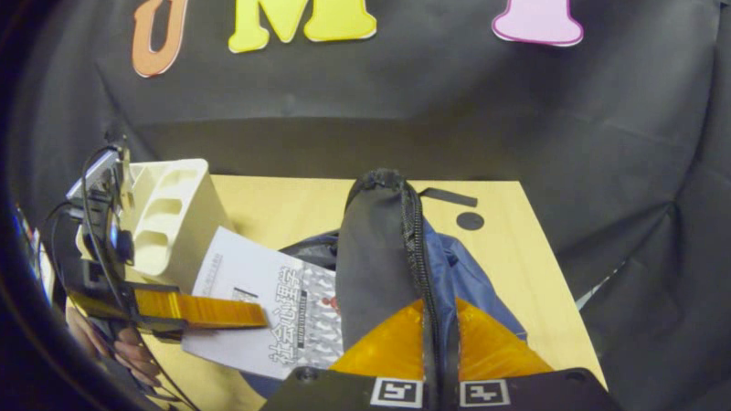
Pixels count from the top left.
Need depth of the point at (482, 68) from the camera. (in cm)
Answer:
It's roughly 45.7 cm from the lens.
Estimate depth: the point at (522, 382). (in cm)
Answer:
The camera is 6.3 cm from the point at (522, 382).
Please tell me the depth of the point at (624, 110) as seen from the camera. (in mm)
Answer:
I'd say 399 mm.
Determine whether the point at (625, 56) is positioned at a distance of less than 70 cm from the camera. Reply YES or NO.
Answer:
YES
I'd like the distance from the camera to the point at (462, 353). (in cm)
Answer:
I'd estimate 9.2 cm.
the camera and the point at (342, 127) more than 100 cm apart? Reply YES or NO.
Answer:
NO
